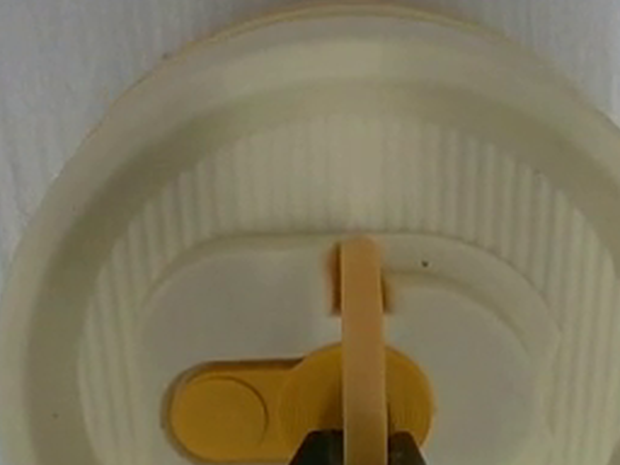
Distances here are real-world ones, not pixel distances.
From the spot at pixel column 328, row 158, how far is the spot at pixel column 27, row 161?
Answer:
approx. 9.3 cm
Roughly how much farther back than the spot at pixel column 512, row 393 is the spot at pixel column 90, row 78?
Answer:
approx. 6.1 cm
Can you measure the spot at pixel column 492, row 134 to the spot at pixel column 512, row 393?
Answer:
approx. 3.9 cm
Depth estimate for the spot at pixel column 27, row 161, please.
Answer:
approx. 20.9 cm
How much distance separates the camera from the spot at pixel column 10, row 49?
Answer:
approx. 20.2 cm
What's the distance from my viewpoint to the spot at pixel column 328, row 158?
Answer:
approx. 14.0 cm
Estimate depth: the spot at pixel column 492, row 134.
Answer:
approx. 13.9 cm
